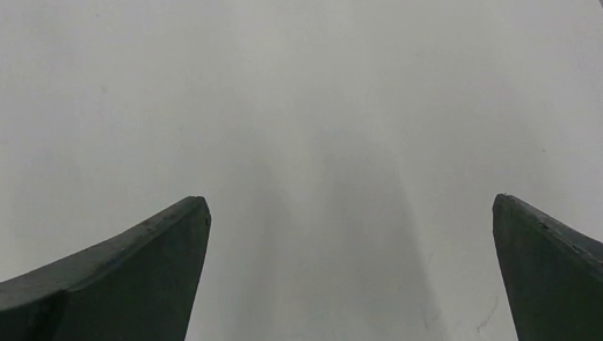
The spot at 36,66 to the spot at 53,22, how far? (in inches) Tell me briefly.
The distance is about 0.9 inches.
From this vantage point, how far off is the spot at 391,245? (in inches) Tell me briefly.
Roughly 8.4 inches.
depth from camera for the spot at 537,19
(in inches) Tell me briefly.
It's 10.1 inches away.
